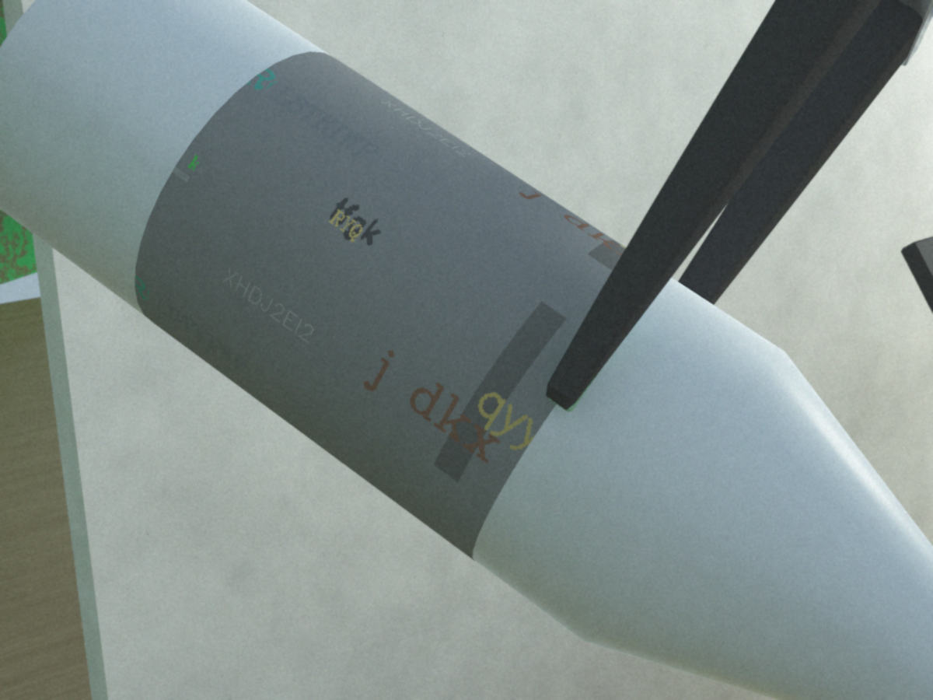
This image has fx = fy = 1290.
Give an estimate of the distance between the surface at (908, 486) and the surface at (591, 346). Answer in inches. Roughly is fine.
28 inches

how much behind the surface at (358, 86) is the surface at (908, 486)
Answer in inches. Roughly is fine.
24 inches

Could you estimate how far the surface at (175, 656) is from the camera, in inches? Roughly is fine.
21 inches

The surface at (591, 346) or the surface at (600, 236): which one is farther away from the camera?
the surface at (600, 236)

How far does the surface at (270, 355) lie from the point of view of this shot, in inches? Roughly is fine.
8 inches

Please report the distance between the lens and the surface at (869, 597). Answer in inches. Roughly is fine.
8 inches

